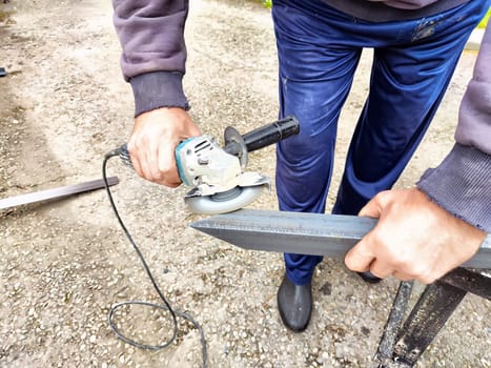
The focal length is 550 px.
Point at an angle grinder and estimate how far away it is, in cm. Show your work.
Position in the image: (224, 166)
Edge pixels: (127, 164), (298, 133)
Span in the image = √((298 - 127)² + (164 - 133)²) = 174 px
True span ≈ 26.7 cm
Depth = focal length · true span / span in the image = 550 · 26.7 / 174 = 84.4 cm
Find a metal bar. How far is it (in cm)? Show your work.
Position in the image: (426, 321)
Edge pixels: (399, 361), (450, 285)
Span in the image = √((450 - 399)² + (361 - 285)²) = 92 px
True span ≈ 16.4 cm
Depth = focal length · true span / span in the image = 550 · 16.4 / 92 = 98.0 cm
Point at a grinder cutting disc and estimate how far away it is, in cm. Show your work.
Position in the image: (224, 200)
Edge pixels: (189, 207), (268, 185)
Span in the image = √((268 - 189)² + (207 - 185)²) = 82 px
True span ≈ 12.7 cm
Depth = focal length · true span / span in the image = 550 · 12.7 / 82 = 85.2 cm
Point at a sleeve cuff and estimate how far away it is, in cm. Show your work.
Position in the image: (158, 92)
Edge pixels: (133, 92), (183, 90)
Span in the image = √((183 - 133)² + (92 - 90)²) = 50 px
True span ≈ 8.4 cm
Depth = focal length · true span / span in the image = 550 · 8.4 / 50 = 92.4 cm
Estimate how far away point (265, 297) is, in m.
1.38
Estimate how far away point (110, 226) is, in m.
1.57
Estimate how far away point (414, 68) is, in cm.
99.0
